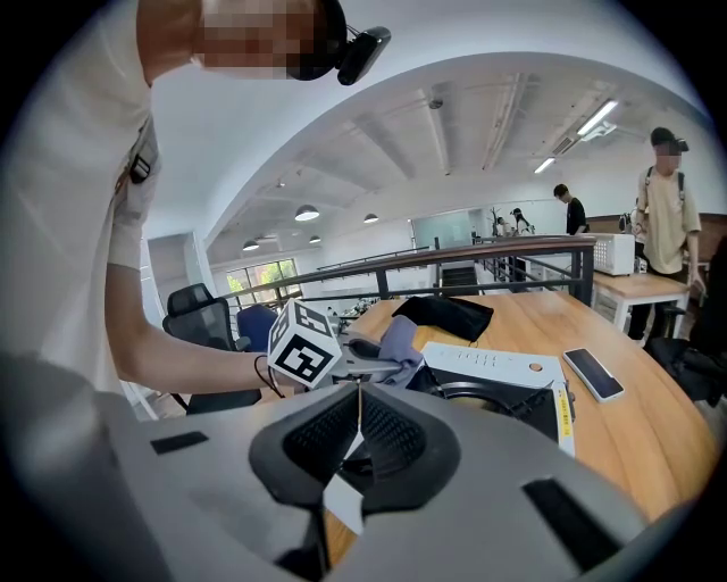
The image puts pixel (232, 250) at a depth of 452 centimeters.
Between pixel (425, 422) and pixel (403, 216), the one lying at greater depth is pixel (403, 216).
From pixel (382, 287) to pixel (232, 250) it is 564 centimeters.
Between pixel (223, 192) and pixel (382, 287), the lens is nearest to pixel (382, 287).
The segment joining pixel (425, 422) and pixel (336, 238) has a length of 690 centimeters.
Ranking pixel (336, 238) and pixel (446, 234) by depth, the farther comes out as pixel (336, 238).
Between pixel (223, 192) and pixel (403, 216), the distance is 515 centimeters.
